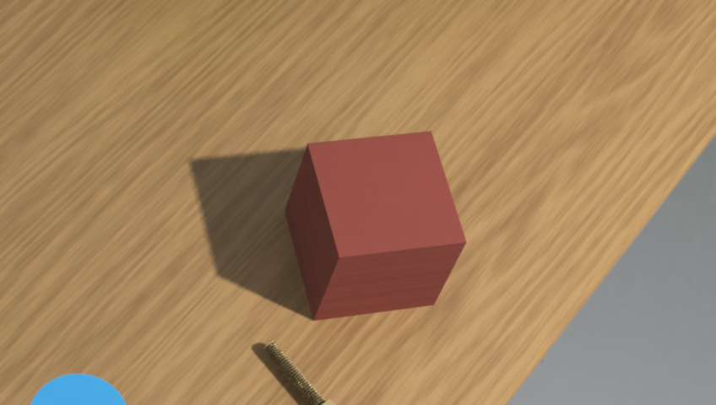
estimated depth of the bolt at pixel (295, 375) - 0.72 meters
closer one (the block at pixel (373, 224), the spot at pixel (437, 10)) - The block at pixel (373, 224)
closest between the spot at pixel (601, 323) and the spot at pixel (406, 192) - The spot at pixel (406, 192)
